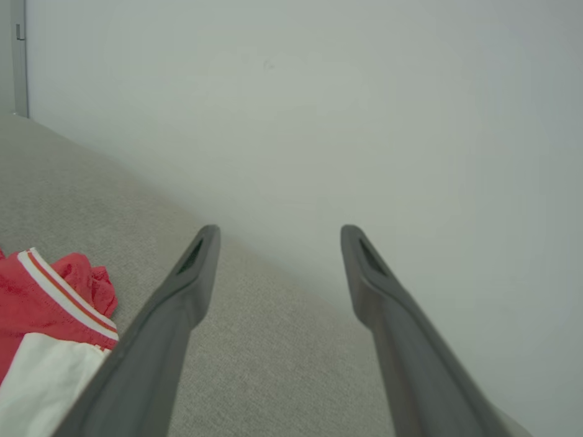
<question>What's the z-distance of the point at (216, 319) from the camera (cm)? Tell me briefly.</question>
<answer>Relative to the camera, the point at (216, 319) sits at a depth of 33.3 centimeters.</answer>
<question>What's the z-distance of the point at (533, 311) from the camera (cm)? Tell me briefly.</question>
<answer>Relative to the camera, the point at (533, 311) sits at a depth of 49.8 centimeters.</answer>
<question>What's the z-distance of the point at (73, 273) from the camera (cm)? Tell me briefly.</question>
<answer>Relative to the camera, the point at (73, 273) sits at a depth of 25.1 centimeters.</answer>
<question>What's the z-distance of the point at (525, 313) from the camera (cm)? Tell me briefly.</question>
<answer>Relative to the camera, the point at (525, 313) sits at a depth of 50.2 centimeters.</answer>
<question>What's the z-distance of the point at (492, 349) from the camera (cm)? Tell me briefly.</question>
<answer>Relative to the camera, the point at (492, 349) sits at a depth of 54.0 centimeters.</answer>
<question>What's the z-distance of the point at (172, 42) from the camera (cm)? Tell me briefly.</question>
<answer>Relative to the camera, the point at (172, 42) sits at a depth of 56.6 centimeters.</answer>
